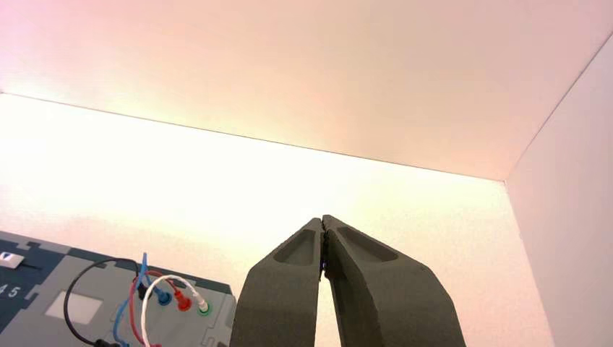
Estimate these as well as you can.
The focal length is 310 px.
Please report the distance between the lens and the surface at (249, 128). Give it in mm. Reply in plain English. The camera sees the surface at (249, 128) at a depth of 625 millimeters.
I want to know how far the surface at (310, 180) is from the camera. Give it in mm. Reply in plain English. Seen from the camera, the surface at (310, 180) lies at a depth of 566 millimeters.
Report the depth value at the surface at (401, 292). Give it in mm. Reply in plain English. The camera is separated from the surface at (401, 292) by 73 millimeters.
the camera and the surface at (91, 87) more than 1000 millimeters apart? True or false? false
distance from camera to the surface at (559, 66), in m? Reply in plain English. From the viewpoint of this photo, the surface at (559, 66) is 0.428 meters away.
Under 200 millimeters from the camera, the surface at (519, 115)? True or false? false
